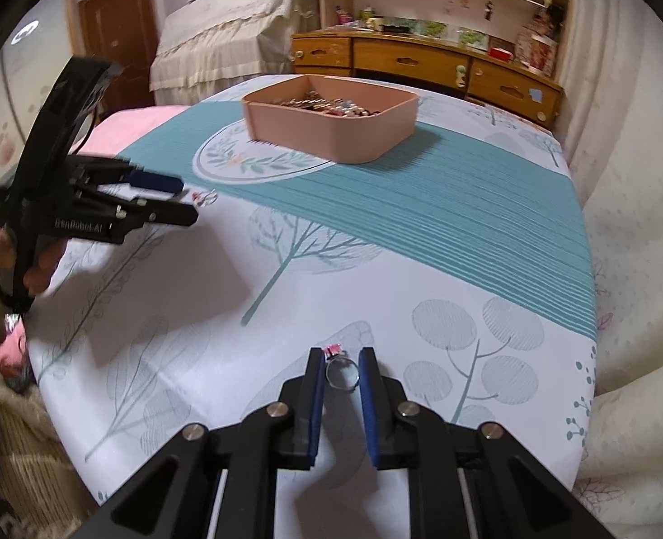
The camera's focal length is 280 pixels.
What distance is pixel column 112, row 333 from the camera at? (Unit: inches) It's 5.6 inches away.
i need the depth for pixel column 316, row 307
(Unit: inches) Approximately 5.9 inches.
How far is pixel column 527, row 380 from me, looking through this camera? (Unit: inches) Its depth is about 4.4 inches.
